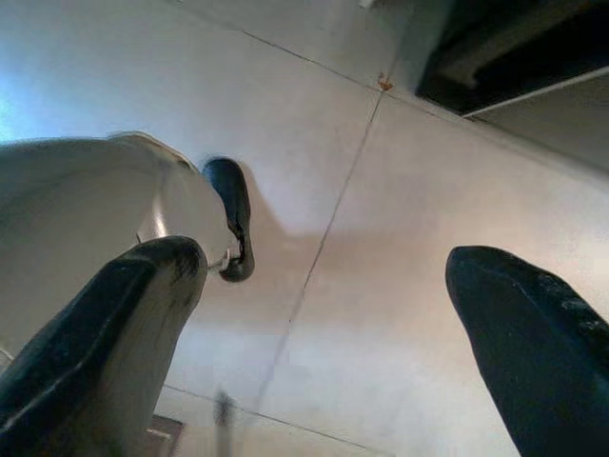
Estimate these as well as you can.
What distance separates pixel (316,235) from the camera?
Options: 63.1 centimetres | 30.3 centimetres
63.1 centimetres
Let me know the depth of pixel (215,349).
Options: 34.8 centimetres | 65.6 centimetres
65.6 centimetres
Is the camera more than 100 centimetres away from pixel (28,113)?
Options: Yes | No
No
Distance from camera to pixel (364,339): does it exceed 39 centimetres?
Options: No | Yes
Yes
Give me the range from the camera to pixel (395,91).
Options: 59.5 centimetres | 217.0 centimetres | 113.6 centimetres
59.5 centimetres
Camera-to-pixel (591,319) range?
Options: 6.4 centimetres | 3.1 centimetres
6.4 centimetres
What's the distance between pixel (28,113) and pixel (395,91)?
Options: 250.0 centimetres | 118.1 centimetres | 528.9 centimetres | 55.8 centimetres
55.8 centimetres
